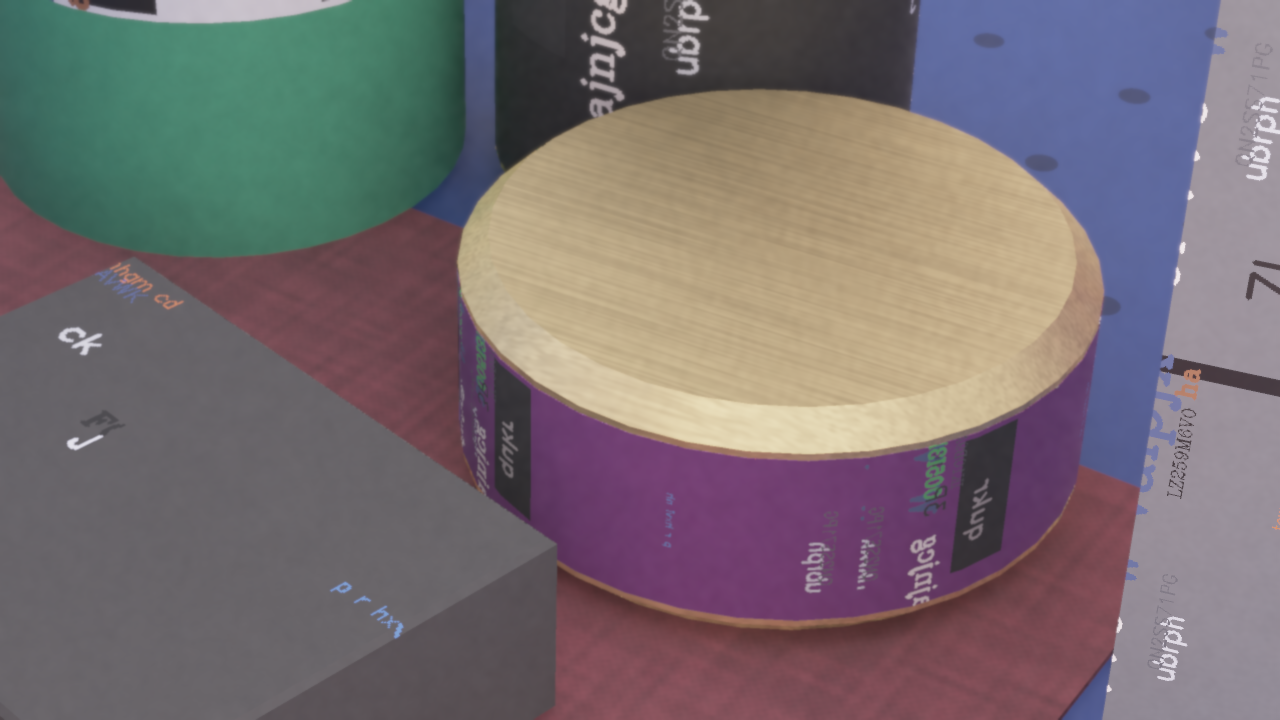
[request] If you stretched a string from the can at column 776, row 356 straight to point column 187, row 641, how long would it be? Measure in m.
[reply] The distance is about 0.081 m.
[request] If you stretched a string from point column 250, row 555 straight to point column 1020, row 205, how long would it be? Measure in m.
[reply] The distance is about 0.117 m.
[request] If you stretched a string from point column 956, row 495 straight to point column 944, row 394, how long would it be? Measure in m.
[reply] The distance is about 0.014 m.
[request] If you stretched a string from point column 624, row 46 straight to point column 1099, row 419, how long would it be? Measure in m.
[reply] The distance is about 0.087 m.
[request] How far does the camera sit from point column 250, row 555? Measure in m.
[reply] I'd estimate 0.317 m.
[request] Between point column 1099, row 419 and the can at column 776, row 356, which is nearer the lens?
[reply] Closer: the can at column 776, row 356
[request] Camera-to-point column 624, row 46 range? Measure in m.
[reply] It's roughly 0.399 m from the lens.
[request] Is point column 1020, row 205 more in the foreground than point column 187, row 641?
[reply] no
